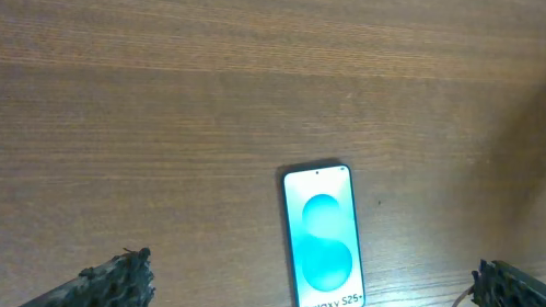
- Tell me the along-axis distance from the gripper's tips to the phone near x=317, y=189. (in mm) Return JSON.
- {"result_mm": 246}
